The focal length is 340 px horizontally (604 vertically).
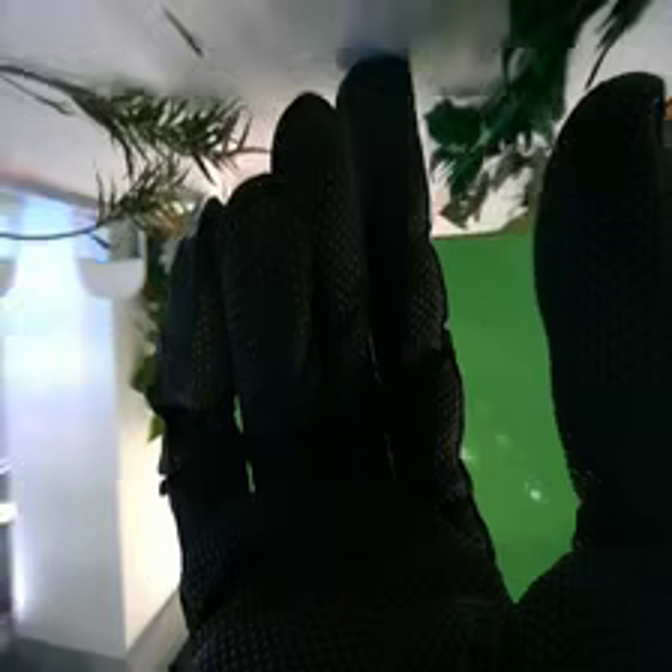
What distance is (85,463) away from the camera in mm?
2581

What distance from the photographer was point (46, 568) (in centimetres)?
265.9

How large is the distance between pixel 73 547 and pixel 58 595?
0.889 ft

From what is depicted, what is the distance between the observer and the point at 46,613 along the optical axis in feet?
8.79

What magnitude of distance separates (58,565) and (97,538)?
1.206 feet

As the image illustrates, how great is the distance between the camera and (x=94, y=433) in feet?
8.42

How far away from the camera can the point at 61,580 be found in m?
2.65

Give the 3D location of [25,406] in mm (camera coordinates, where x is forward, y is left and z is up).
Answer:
(2610, 2437, -320)

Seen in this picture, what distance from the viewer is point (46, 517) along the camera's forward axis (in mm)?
2635

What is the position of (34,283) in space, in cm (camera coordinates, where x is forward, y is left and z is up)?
(257.1, 233.3, 21.5)

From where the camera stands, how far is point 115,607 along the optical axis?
102.90 inches

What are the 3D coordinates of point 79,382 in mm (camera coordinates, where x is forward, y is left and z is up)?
(2563, 1982, -211)

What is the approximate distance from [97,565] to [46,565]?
437 mm

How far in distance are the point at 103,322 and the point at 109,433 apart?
0.48m

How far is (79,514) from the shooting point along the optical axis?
2603 millimetres

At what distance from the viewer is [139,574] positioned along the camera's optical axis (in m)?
2.75

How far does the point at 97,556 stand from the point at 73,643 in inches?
18.50

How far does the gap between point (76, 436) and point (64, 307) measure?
0.56 meters
